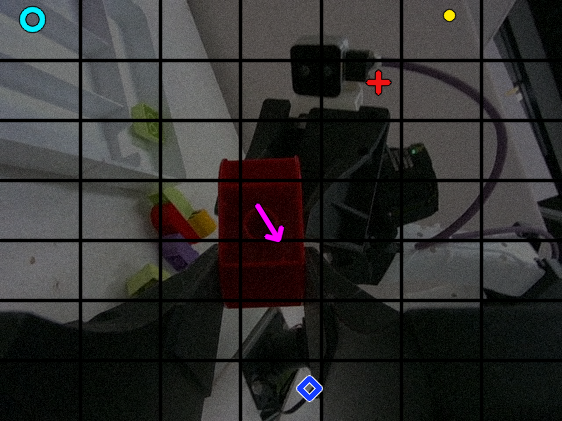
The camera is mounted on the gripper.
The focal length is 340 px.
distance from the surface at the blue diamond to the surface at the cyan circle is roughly 70 centimetres
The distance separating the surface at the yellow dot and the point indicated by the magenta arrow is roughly 78 centimetres.
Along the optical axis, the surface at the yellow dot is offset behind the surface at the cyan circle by 36 centimetres.
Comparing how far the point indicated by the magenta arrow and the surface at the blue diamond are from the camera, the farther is the surface at the blue diamond.
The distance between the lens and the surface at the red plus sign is 75 centimetres.
